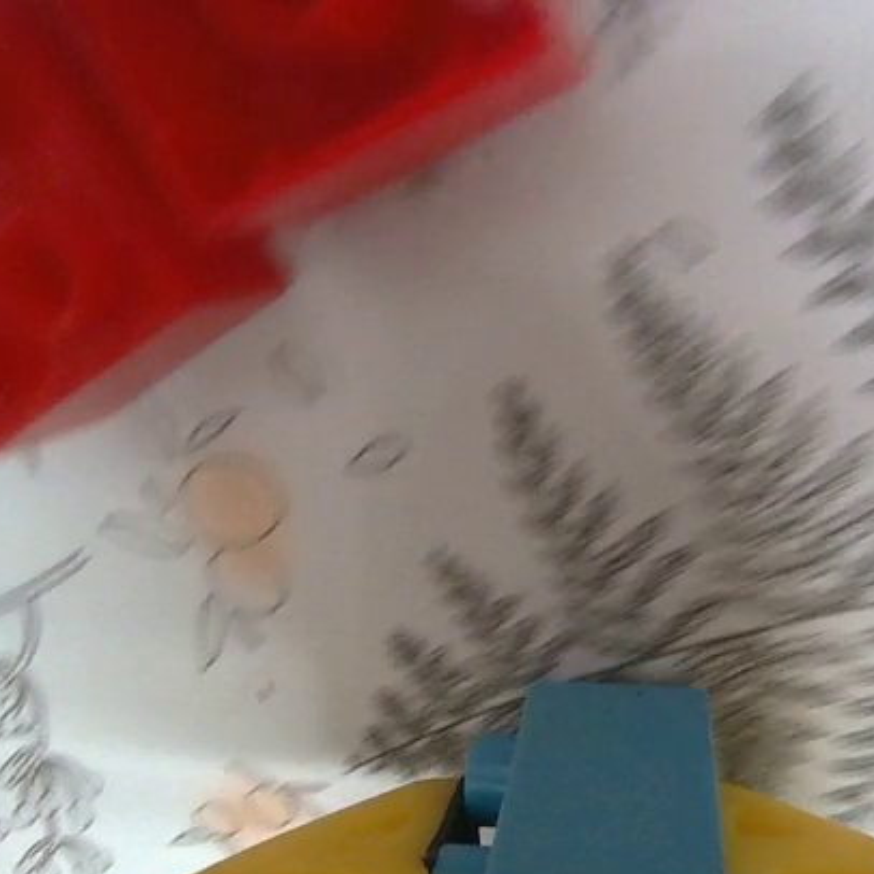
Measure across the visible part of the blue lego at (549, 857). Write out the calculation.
Real span: about 2.4 cm
Endpoints: (435, 857), (724, 857)
Apparent span = 724 - 435 = 289 px
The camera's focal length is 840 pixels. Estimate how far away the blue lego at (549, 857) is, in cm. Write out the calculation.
Distance from the camera = focal length * real span / apparent span = 840 * 2.4 / 289 = 7.0 cm
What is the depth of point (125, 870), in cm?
12.1
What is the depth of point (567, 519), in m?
0.09
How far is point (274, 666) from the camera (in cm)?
10.5
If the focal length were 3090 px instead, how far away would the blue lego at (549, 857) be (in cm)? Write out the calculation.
Distance from the camera = focal length * real span / apparent span = 3090 * 2.4 / 289 = 25.7 cm
